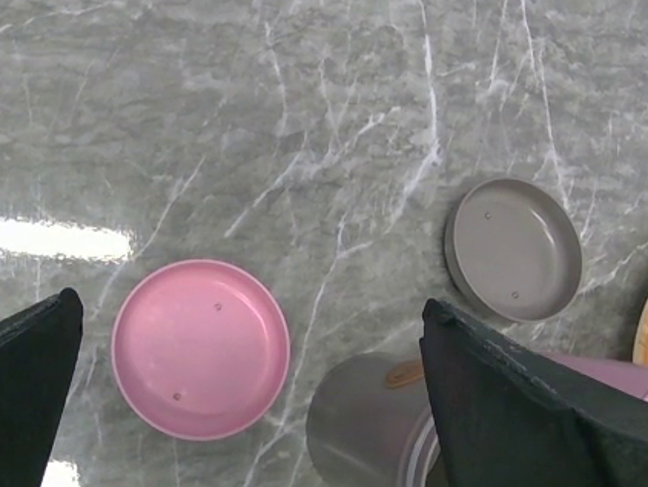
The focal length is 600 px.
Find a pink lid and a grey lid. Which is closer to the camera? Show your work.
Pink lid: pixel (201, 334), depth ~ 39.6 cm
Grey lid: pixel (512, 238), depth ~ 46.9 cm
Comparison: 39.6 < 46.9
Closer to the camera: pink lid
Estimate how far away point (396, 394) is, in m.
0.33
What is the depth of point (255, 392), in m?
0.39
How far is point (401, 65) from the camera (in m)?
0.47
